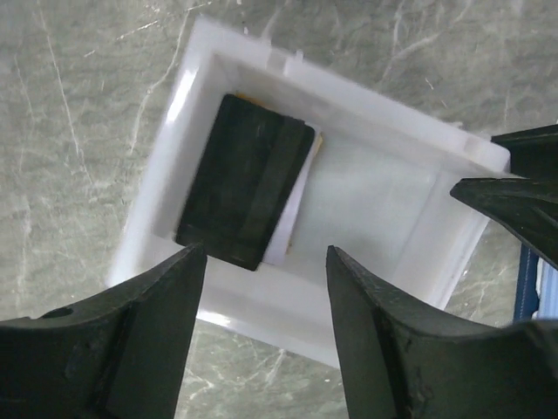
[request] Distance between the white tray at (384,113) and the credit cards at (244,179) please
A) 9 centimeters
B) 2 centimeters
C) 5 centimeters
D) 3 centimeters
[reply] A)
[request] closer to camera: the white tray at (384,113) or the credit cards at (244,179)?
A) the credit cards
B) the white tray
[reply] B)
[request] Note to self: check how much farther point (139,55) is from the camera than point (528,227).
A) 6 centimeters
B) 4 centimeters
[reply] B)
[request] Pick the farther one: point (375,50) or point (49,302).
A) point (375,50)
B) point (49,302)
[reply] B)
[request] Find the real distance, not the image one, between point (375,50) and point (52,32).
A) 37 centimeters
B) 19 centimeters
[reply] B)
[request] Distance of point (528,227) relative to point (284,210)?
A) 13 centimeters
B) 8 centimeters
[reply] A)
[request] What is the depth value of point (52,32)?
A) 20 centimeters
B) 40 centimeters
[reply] A)
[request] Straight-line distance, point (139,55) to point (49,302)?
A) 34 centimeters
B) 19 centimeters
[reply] B)
